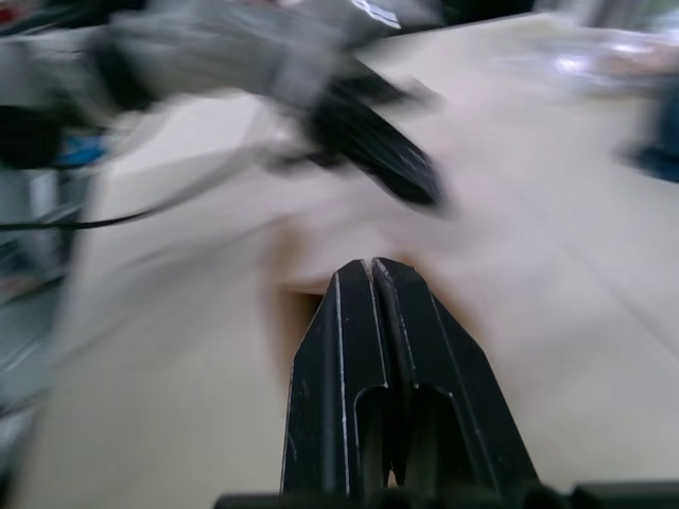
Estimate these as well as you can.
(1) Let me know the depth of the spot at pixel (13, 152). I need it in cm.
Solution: 27.4
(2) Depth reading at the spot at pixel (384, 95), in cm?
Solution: 25.0
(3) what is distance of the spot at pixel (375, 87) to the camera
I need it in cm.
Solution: 24.5
